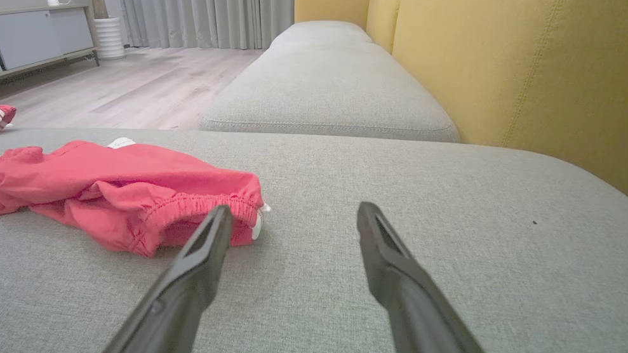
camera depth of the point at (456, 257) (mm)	248
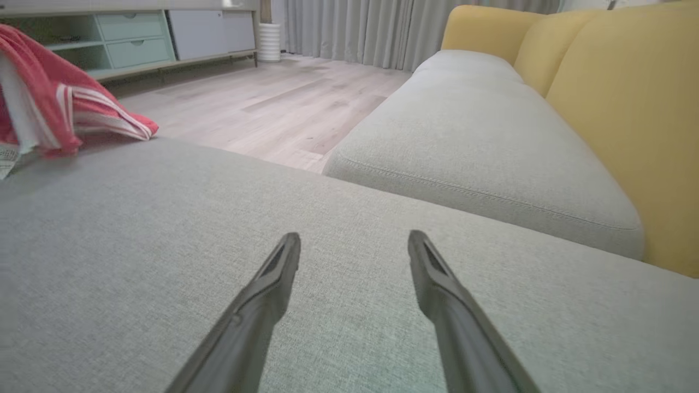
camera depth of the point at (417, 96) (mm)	760
